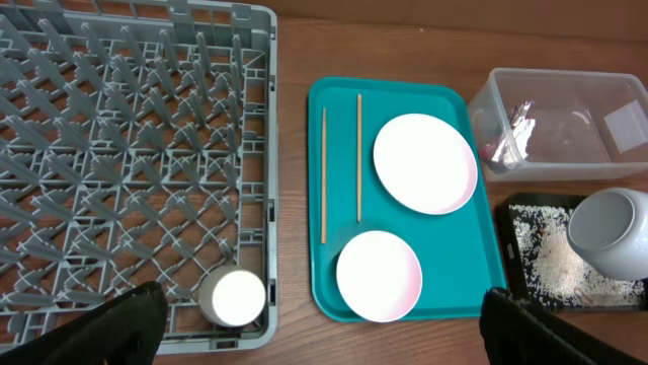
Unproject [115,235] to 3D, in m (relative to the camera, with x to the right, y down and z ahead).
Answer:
(-0.280, 0.070, 0.437)

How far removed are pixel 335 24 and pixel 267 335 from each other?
580 millimetres

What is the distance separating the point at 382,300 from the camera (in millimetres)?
451

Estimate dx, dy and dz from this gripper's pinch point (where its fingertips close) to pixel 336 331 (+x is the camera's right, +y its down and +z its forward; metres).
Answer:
(0.017, 0.171, 0.359)

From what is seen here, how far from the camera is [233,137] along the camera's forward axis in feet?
1.62

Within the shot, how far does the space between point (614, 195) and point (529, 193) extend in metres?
0.13

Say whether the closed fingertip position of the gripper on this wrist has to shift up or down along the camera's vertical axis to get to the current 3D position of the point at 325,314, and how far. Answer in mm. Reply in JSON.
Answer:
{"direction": "down", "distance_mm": 150}

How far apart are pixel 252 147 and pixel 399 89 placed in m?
0.30

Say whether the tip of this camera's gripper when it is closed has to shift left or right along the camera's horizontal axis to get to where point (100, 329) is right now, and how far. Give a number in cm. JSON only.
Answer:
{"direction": "left", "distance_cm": 4.6}

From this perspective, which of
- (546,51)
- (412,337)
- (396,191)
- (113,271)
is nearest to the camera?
(113,271)

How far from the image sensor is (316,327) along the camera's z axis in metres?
0.45

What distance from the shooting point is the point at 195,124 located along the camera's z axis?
1.703ft

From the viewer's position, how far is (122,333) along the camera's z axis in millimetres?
75

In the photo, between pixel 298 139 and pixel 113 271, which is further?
pixel 298 139

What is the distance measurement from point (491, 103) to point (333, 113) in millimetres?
268

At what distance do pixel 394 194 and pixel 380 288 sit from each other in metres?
0.15

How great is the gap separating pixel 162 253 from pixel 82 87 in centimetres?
30.3

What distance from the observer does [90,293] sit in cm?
40.1

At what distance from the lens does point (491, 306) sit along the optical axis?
9.1 centimetres

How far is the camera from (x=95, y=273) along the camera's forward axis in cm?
41.6

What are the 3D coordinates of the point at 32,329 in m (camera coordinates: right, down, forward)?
(-0.340, 0.169, 0.379)

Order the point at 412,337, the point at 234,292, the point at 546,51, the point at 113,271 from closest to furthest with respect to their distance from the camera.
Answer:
1. the point at 234,292
2. the point at 113,271
3. the point at 412,337
4. the point at 546,51

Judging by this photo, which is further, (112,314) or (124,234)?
(124,234)

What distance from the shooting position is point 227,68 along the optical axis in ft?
1.85

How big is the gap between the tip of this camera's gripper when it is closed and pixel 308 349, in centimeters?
39.4

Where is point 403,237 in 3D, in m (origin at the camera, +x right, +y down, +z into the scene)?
(0.123, 0.085, 0.517)

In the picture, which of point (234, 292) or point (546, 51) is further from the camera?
point (546, 51)
